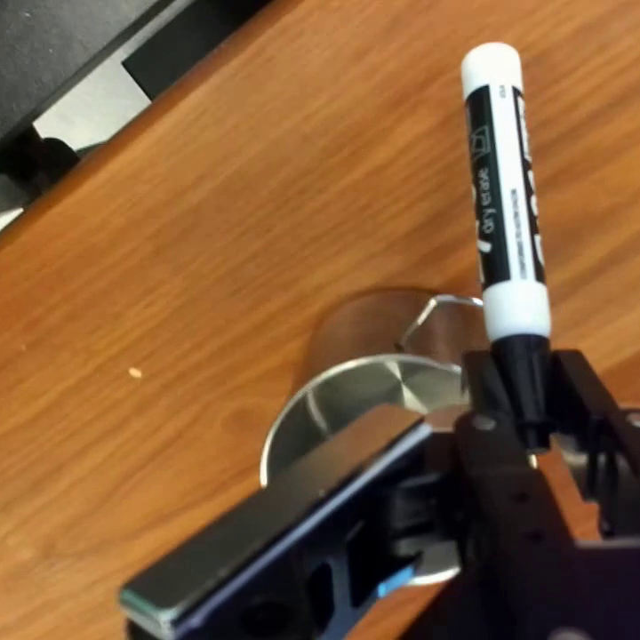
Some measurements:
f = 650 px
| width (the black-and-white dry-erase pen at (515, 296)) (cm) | 1.6 |
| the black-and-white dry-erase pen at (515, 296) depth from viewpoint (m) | 0.163 |
